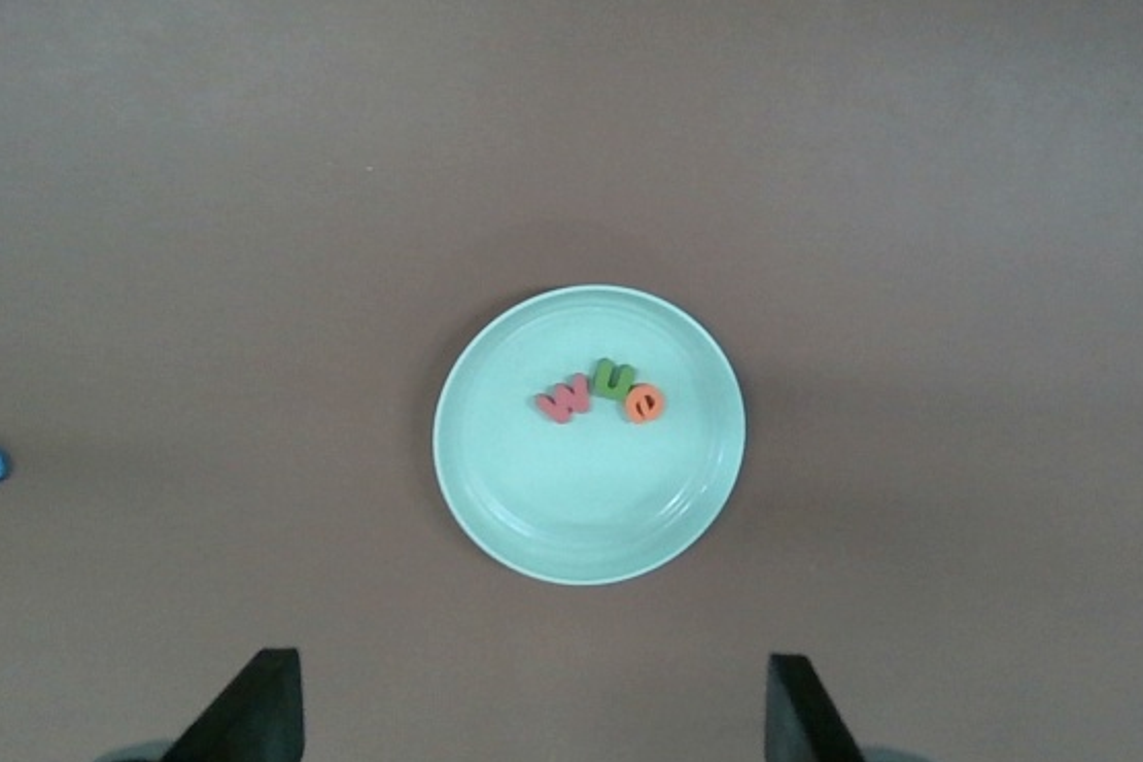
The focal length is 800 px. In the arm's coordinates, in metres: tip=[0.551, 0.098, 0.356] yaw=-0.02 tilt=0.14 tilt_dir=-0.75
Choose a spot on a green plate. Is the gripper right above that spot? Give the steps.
Green plate: at (548, 503)
Spot straight below the gripper: (512, 362)
Offset right in the image ~ 0.021 m
Offset up in the image ~ -0.098 m
Image right, in the arm's axes = (cos(yaw), sin(yaw)) = (cos(-0.02), sin(-0.02)) = (1.000, -0.020)
Image up, in the arm's axes = (-sin(yaw), cos(yaw)) = (0.020, 1.000)
Move = offset right * image right + offset up * image up = 0.021 * (1.000, -0.020) + (-0.098) * (0.020, 1.000) = (0.019, -0.098) m
Target = tip + move = (0.551, 0.098) + (0.019, -0.098) = (0.570, 0.000) m
Distance to move = sqrt(0.019**2 + (-0.098)**2) = 0.100 m
Lined up (within 0.02 m)? 0.100 >= 0.02, so no
